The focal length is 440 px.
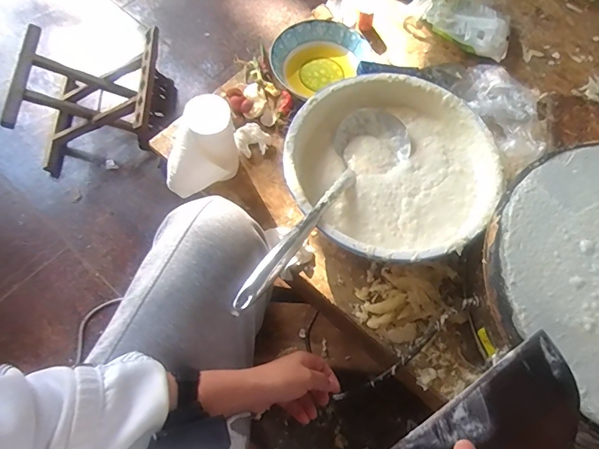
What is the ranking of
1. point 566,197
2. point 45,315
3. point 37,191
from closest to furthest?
point 566,197, point 45,315, point 37,191

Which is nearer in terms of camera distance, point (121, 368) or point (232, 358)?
point (121, 368)

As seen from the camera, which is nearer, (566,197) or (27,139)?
(566,197)

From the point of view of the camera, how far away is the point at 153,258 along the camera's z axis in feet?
1.71

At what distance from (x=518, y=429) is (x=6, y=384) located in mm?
404

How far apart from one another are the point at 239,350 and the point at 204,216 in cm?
17.0

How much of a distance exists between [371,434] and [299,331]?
28.0cm

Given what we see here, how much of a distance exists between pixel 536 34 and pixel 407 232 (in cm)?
54.3

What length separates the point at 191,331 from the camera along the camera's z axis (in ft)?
1.59

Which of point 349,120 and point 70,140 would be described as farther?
point 70,140

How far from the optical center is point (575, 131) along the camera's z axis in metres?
0.70

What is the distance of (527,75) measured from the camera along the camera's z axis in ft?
2.54

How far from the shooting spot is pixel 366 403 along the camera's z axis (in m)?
0.98

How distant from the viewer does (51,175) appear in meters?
1.21

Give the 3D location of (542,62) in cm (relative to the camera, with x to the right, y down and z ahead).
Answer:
(45.3, -30.1, 78.5)

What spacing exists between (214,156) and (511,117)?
487 millimetres

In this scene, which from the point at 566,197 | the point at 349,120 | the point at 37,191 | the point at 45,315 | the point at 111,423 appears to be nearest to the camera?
the point at 111,423

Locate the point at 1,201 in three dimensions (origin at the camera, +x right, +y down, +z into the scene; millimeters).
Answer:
(-774, -60, 1187)

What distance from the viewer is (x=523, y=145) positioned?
69.3 cm

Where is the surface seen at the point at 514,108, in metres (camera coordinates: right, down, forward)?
(0.358, -0.194, 0.705)

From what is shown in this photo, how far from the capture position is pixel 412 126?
65.0 centimetres

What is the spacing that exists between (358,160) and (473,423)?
1.275ft

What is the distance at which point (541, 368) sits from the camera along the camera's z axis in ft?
1.04
